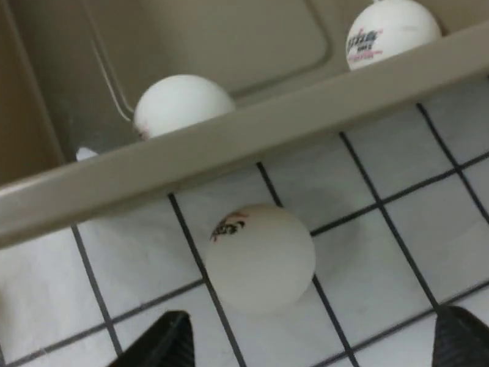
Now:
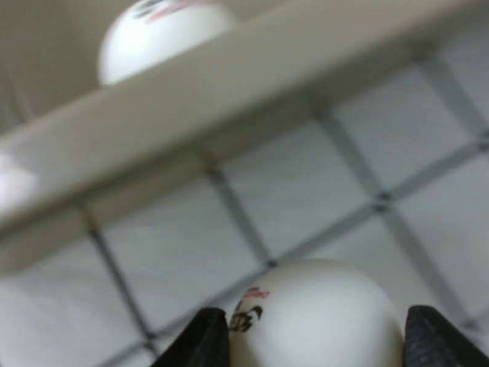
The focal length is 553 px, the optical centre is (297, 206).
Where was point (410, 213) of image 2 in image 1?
[392, 212]
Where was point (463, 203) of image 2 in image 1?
[432, 210]
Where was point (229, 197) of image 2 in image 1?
[269, 184]
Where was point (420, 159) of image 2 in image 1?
[406, 175]
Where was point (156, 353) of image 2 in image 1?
[208, 285]
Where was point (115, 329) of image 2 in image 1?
[180, 267]
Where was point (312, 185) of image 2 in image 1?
[328, 183]
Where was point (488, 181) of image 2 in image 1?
[451, 197]
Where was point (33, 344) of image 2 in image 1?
[121, 268]
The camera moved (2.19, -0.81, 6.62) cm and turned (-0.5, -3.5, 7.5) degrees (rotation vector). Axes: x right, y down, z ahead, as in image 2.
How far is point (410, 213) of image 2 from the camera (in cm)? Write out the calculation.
Match in image 1: (392, 212)
Lens distortion: small
With the camera's turn undone = (392, 212) rotated by (0.5, 3.5, -7.5) degrees = (427, 192)
Parallax in y = 192 − 213 = -21 px
Pixels from centre = 192 − 206 = -14 px
Depth = (focal length × move down − pixels from centre × move ahead) / parallax = (553 × (-0.81) − (-14) × 6.62) / (-21) = (-447.93 − (-92.68)) / (-21) = -355.25 / (-21) = 16.9 cm
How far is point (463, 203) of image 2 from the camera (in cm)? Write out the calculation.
Match in image 1: (432, 210)
Lens distortion: small
With the camera's turn undone = (432, 210) rotated by (0.5, 3.5, -7.5) degrees = (467, 185)
Parallax in y = 185 − 203 = -18 px
Pixels from centre = 185 − 206 = -21 px
Depth = (focal length × move down − pixels from centre × move ahead) / parallax = (553 × (-0.81) − (-21) × 6.62) / (-18) = (-447.93 − (-139.02)) / (-18) = -308.91 / (-18) = 17.2 cm
